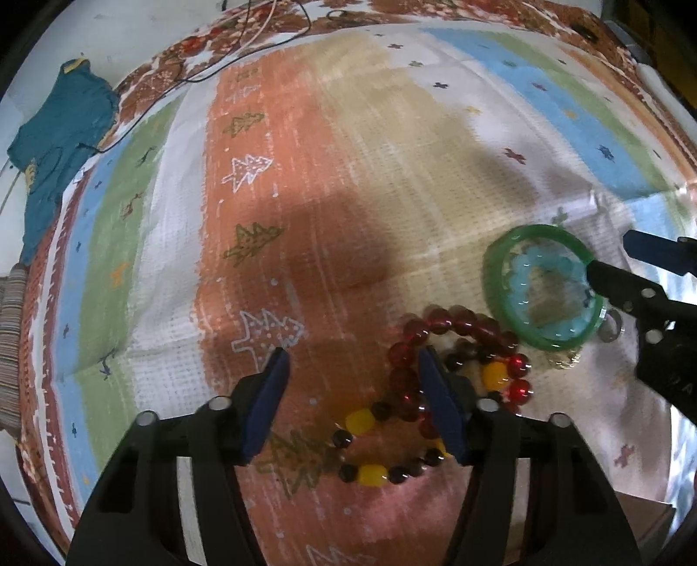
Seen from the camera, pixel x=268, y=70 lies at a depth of 0.24 m.
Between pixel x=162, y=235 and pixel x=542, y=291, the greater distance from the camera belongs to pixel x=162, y=235.
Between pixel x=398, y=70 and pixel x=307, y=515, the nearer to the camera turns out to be pixel x=307, y=515.
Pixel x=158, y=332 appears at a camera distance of 0.14 m.
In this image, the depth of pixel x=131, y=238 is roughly 0.18 m.
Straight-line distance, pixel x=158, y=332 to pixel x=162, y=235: 0.08 m.
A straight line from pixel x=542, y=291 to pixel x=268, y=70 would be 0.36 m long.
